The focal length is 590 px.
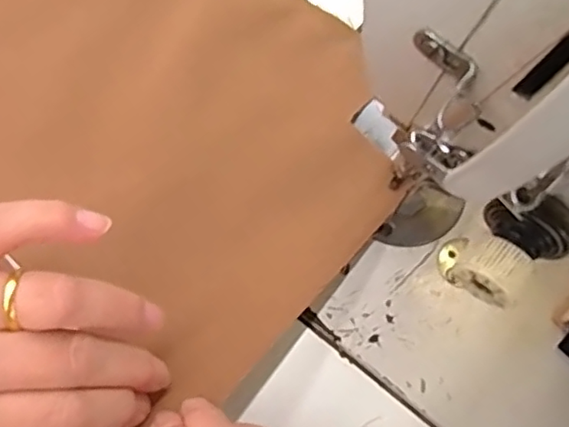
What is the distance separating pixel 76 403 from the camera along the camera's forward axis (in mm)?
191

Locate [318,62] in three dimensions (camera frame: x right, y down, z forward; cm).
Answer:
(1.7, -8.3, 33.4)

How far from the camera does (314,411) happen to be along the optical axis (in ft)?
0.926

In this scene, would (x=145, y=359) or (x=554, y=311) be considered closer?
(x=145, y=359)

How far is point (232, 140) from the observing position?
0.308 metres

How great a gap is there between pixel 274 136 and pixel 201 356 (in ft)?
0.395

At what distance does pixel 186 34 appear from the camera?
32.6 cm

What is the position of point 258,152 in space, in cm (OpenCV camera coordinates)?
(-1.4, -3.1, 30.8)

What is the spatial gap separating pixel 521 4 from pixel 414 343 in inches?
7.55

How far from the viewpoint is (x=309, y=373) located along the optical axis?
0.944 ft

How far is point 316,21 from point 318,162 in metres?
0.089

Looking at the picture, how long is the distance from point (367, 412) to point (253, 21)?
21.3cm

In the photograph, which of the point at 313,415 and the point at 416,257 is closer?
the point at 313,415

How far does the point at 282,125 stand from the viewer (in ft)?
1.033

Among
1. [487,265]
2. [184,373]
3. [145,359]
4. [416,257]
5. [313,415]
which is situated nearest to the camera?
[487,265]

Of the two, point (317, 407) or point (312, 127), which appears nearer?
point (317, 407)

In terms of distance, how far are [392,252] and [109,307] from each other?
0.512ft

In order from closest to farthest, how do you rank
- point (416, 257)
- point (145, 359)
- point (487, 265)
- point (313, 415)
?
1. point (487, 265)
2. point (145, 359)
3. point (313, 415)
4. point (416, 257)

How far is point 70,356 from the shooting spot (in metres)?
0.194

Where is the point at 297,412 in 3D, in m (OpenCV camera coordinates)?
(0.005, 0.093, 0.281)

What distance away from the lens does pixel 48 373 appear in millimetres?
189

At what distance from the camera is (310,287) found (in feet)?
0.925
